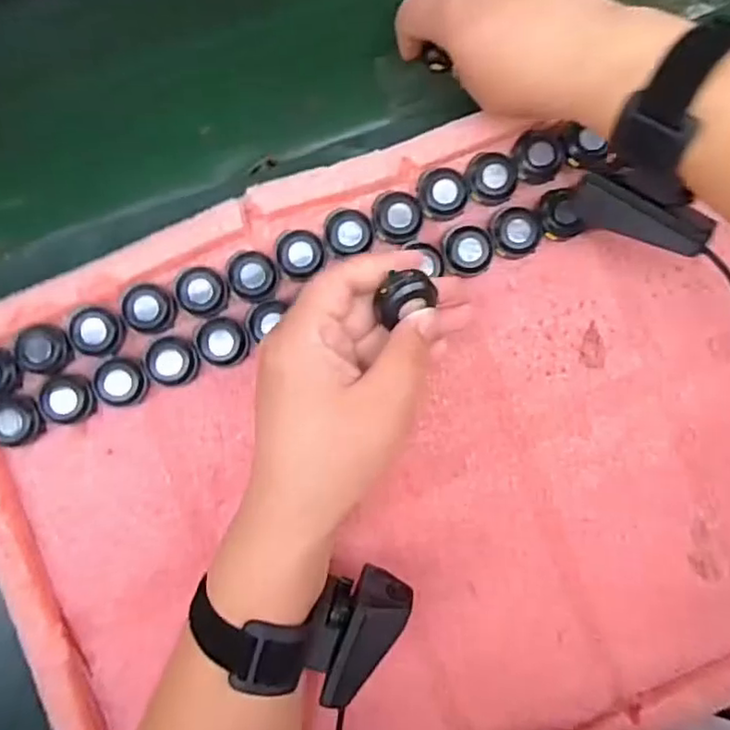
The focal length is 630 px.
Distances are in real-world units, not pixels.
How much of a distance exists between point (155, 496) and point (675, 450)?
1.015 feet

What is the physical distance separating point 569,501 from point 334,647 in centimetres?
16.5

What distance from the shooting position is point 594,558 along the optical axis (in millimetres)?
375

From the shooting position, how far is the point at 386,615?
0.983 feet

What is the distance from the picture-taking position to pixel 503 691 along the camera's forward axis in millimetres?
366

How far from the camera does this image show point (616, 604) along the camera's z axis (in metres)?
0.374

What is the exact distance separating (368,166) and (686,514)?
28.1 cm

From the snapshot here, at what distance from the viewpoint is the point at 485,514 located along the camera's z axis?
1.218 feet

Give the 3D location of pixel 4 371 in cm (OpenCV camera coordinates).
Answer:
(-20.2, 0.4, 35.1)

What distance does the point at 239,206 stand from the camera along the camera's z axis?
1.187ft

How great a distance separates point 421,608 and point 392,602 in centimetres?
7.3

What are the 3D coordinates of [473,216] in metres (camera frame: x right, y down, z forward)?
(0.065, -0.088, 0.375)

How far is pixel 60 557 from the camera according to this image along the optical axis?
358 mm

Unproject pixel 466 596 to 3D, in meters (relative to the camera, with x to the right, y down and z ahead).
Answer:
(0.059, 0.135, 0.366)

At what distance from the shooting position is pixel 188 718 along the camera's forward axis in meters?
0.307

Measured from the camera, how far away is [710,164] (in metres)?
0.268

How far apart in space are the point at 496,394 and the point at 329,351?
0.498 feet

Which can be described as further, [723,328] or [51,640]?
[723,328]

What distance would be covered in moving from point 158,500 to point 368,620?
145 millimetres
